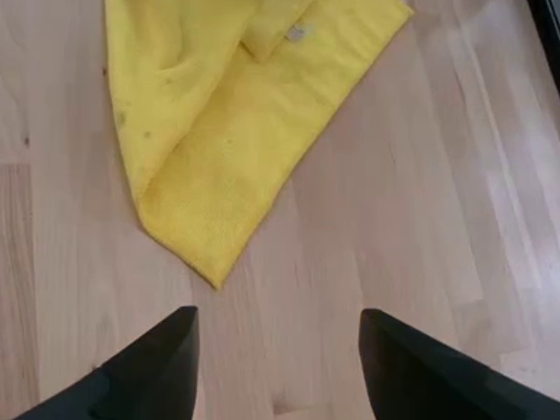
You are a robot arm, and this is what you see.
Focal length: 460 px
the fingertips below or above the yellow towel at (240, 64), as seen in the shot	Below.
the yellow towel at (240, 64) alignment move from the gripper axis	Left: 1 cm / up: 6 cm.
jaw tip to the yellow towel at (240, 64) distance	31 cm.
